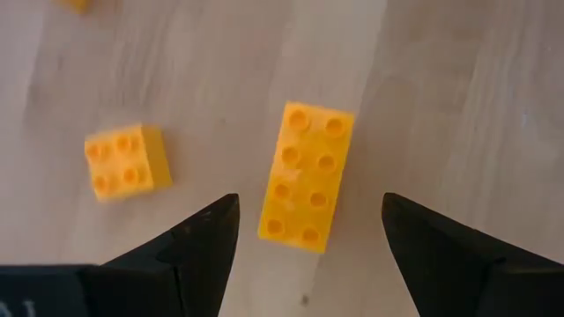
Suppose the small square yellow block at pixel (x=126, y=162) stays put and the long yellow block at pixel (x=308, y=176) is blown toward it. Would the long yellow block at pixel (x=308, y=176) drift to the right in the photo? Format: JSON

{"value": "no"}

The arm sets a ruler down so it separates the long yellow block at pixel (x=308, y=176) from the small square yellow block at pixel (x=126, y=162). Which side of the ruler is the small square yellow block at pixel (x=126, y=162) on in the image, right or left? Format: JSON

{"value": "left"}

